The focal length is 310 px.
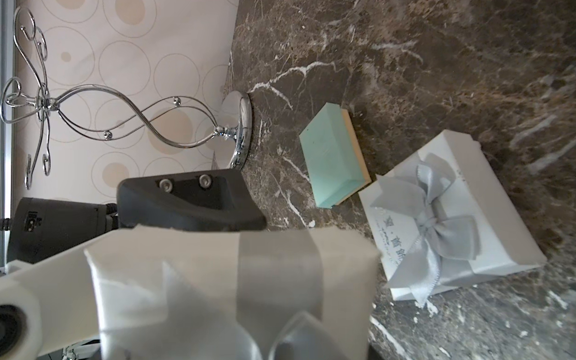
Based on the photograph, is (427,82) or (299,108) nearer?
(427,82)

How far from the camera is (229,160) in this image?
1.780 feet

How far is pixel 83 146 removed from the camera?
601 millimetres

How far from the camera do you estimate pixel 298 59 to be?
16.11 inches

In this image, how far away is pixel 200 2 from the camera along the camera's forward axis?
0.640m

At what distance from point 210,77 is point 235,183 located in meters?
0.598

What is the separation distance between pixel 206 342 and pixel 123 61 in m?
0.678

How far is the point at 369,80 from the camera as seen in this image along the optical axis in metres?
0.303

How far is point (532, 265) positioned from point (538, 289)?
0.082 ft

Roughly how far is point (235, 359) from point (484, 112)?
0.699ft

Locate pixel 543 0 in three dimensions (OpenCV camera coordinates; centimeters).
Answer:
(13.8, -9.3, 19.8)

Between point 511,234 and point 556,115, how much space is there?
0.064 metres

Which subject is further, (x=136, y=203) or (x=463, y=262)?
(x=463, y=262)

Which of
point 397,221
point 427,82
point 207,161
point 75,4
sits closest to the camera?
point 397,221

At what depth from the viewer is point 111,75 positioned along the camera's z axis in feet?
1.957

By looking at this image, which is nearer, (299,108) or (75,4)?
(299,108)

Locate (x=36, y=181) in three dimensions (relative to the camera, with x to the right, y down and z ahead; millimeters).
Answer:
(-530, 3, 570)

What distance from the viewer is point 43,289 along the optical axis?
12.3 cm

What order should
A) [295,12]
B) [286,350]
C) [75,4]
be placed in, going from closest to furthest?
[286,350] → [295,12] → [75,4]

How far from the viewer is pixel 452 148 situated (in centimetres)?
19.7

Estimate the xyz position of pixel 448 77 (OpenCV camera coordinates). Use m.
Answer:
(0.109, -0.067, 0.240)

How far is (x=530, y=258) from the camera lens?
0.583 feet

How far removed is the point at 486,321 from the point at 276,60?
0.376 metres
